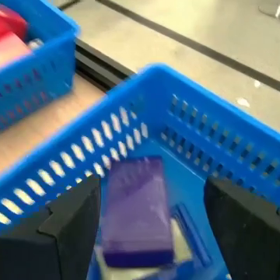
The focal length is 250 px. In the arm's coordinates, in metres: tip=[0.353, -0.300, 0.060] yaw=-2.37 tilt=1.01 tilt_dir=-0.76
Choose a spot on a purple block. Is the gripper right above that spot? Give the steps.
Purple block: pixel (136, 210)
Going straight down, the gripper lands at: (150, 206)
Error right in the picture ≈ -0.008 m
Error up in the picture ≈ -0.002 m
Picture right, in the arm's axes = (cos(yaw), sin(yaw)) = (cos(-2.37), sin(-2.37)) = (-0.717, -0.697)
Picture up, in the arm's axes = (-sin(yaw), cos(yaw)) = (0.697, -0.717)
Move = error right · picture right + error up · picture up = -0.008 · (-0.717, -0.697) + (-0.002) · (0.697, -0.717) = (0.004, 0.007) m
Target = tip + move = (0.353, -0.300) + (0.004, 0.007) = (0.357, -0.293) m
Length of the move = √(0.004² + 0.007²) = 0.008 m
Lined up (within 0.02 m)? 0.008 < 0.02, so yes
